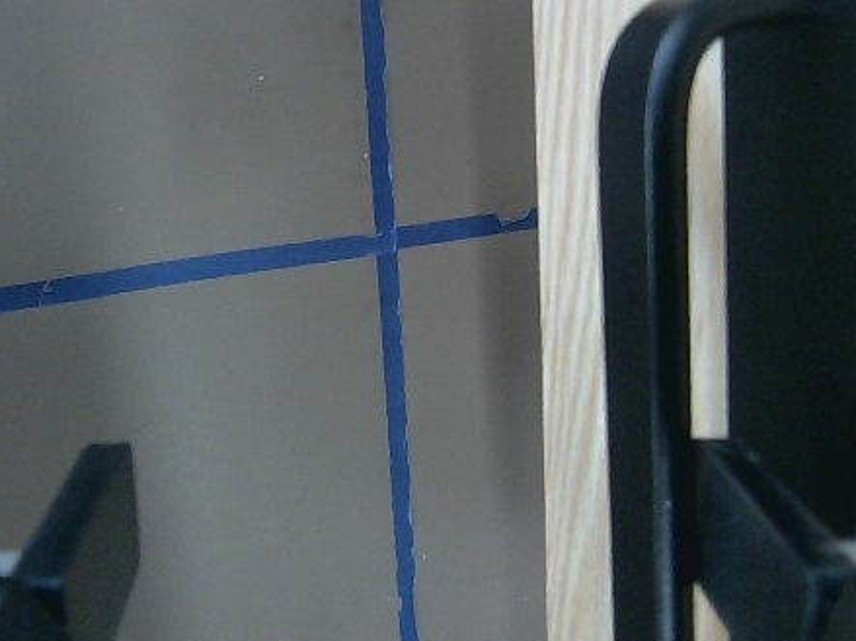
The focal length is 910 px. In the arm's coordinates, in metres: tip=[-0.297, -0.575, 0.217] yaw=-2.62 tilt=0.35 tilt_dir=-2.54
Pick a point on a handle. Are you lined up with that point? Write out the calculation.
Handle: pixel (638, 367)
Where the gripper would land: (193, 252)
Offset right in the picture: about 0.026 m
Offset up in the picture: about 0.023 m (as if seen from straight overhead; perspective puts the point's pixel below the landing spot)
Picture right, in the arm's axes = (cos(yaw), sin(yaw)) = (cos(-2.62), sin(-2.62)) = (-0.867, -0.498)
Picture up, in the arm's axes = (-sin(yaw), cos(yaw)) = (0.498, -0.867)
Move = offset right * picture right + offset up * picture up = 0.026 * (-0.867, -0.498) + 0.023 * (0.498, -0.867) = (-0.011, -0.033) m
Target = tip + move = (-0.297, -0.575) + (-0.011, -0.033) = (-0.308, -0.608) m
Length of the move = sqrt((-0.011)^2 + (-0.033)^2) = 0.035 m
Lined up (within 0.02 m)? 0.035 >= 0.02, so no
